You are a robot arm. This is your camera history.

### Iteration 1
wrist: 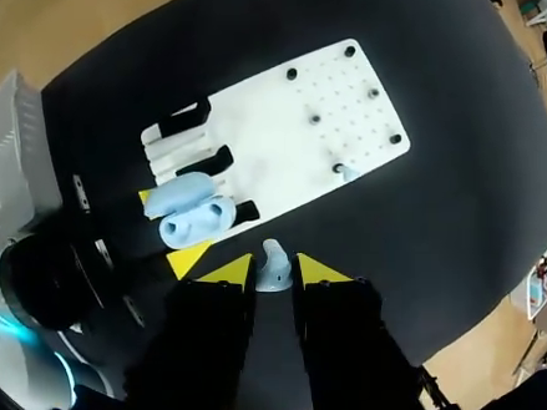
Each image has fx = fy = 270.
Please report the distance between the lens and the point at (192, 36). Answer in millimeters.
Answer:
283
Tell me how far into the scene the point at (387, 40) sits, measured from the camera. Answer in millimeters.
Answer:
277
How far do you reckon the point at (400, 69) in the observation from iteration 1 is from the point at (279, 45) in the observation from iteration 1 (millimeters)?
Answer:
162

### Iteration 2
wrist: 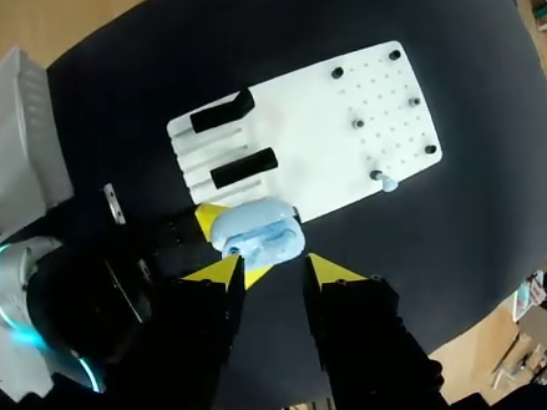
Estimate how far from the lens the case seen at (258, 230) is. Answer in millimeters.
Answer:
149
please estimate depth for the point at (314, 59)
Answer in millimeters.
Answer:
261

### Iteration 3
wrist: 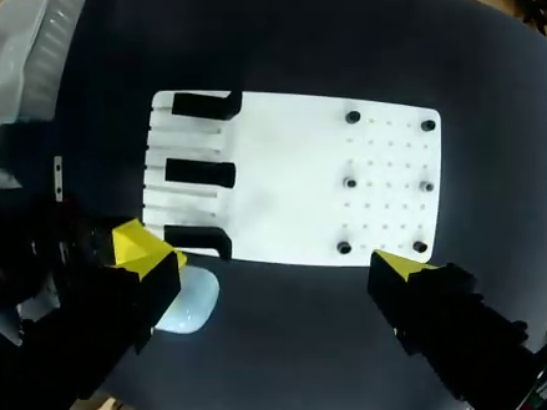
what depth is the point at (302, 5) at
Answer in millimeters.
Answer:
221
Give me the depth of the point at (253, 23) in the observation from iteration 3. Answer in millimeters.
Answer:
226
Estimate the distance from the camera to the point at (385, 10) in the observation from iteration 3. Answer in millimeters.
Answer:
215
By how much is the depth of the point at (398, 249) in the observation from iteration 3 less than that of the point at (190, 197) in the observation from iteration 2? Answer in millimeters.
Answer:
50
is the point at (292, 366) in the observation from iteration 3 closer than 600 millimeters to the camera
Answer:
yes
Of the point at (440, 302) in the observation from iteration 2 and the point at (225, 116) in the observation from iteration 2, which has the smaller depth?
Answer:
point at (225, 116) in the observation from iteration 2
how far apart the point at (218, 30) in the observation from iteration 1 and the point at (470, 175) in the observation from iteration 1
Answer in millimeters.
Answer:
398
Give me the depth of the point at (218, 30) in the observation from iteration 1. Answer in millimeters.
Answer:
282
